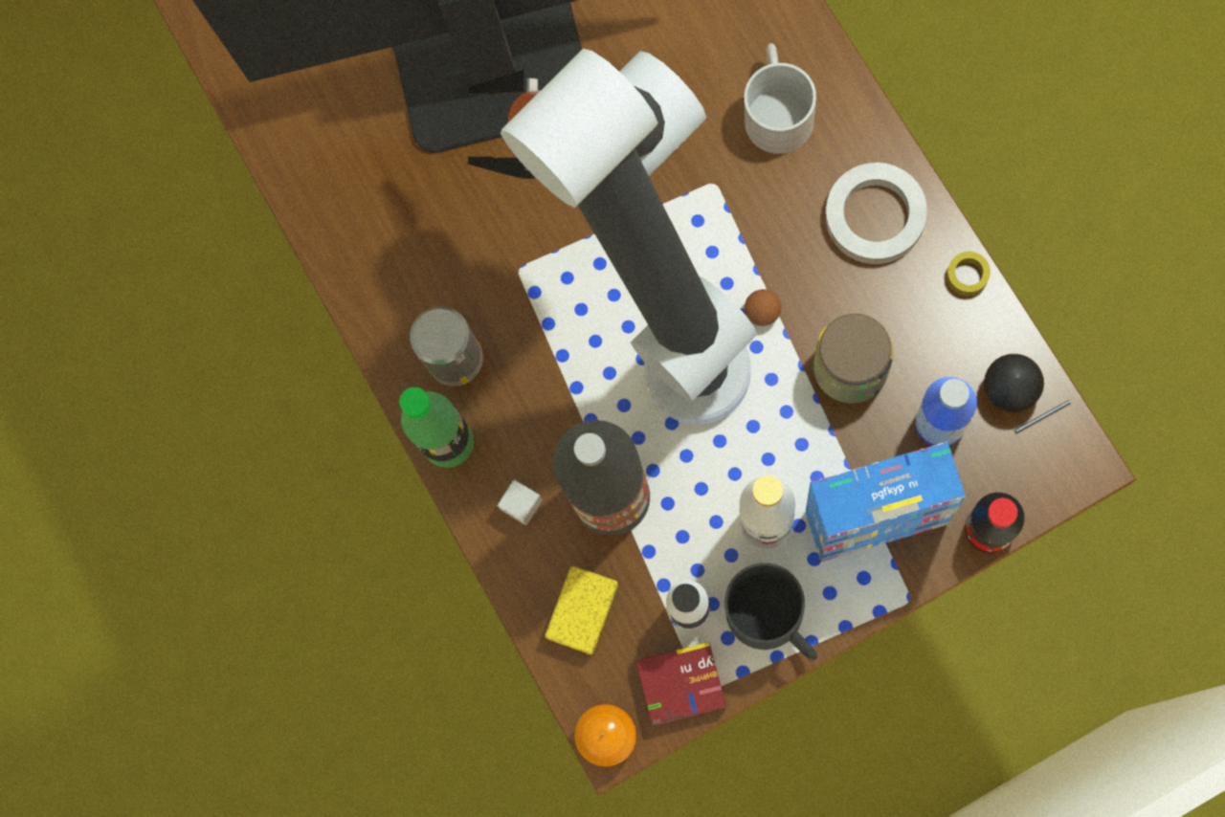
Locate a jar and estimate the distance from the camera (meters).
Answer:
(853, 358), 2.156 meters

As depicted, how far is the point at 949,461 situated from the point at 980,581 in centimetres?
108.3

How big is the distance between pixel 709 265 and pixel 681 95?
0.45m

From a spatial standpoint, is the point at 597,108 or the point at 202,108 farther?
the point at 202,108

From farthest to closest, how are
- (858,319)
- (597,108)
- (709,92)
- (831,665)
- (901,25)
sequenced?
(901,25) → (831,665) → (709,92) → (858,319) → (597,108)

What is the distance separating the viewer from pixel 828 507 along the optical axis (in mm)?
2020

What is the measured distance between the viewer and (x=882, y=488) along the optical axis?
2.02m

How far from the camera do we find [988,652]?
9.956ft

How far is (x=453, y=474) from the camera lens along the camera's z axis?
7.422ft

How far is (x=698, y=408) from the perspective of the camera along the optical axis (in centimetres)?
222.1

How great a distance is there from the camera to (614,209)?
5.777ft

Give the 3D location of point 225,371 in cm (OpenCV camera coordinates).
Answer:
(-63.3, -6.0, 321.3)

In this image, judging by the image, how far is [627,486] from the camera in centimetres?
200.5

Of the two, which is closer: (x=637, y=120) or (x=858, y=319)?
(x=637, y=120)

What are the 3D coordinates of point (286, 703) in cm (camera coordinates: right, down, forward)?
(-51.4, 46.5, 309.7)

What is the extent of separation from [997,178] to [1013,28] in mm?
260

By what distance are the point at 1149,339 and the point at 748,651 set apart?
1.22m

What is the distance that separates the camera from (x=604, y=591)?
219.4 cm
